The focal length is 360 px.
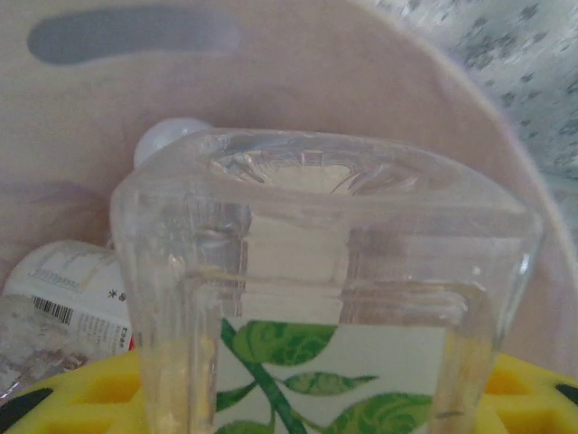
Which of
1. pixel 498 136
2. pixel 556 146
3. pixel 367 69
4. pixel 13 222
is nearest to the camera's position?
pixel 498 136

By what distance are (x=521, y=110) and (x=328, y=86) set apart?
337 millimetres

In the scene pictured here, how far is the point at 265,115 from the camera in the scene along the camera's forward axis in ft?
0.68

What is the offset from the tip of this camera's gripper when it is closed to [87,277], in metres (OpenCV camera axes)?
(-0.116, -0.002, 0.102)

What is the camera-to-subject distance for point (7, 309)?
0.19 m

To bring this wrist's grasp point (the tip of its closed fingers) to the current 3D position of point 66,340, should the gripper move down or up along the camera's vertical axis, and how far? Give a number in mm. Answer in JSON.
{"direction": "down", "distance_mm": 31}

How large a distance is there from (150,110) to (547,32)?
1.065 ft

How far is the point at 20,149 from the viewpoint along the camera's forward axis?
0.584ft

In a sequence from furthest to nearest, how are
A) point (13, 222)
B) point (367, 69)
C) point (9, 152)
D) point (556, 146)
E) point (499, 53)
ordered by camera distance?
point (556, 146) > point (499, 53) > point (13, 222) > point (9, 152) > point (367, 69)

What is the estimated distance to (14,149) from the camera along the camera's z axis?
6.89 inches

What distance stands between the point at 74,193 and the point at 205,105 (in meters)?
0.11

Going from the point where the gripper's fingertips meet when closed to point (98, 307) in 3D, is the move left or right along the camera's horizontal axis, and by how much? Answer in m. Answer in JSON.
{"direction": "left", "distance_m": 0.104}

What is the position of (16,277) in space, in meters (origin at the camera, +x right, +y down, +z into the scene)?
(-0.157, 0.034, 0.198)

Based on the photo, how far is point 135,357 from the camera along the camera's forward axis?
76 mm

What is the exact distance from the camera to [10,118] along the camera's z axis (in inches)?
6.38

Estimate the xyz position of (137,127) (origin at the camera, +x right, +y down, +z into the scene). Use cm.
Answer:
(-9.6, -5.6, 21.7)

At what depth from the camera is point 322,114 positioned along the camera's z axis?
18.6 cm

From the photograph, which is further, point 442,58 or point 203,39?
point 203,39

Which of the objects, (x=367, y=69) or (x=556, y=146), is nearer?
(x=367, y=69)

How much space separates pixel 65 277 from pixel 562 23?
0.40 m

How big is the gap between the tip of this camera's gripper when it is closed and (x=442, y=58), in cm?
11.7

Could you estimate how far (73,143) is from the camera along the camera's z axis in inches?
7.93

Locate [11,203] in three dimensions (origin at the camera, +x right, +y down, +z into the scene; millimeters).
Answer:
(-155, -7, 192)

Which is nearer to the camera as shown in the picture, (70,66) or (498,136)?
(498,136)

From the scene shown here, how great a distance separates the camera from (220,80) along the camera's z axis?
0.19 metres

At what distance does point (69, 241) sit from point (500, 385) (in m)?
0.24

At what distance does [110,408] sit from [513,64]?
40.6cm
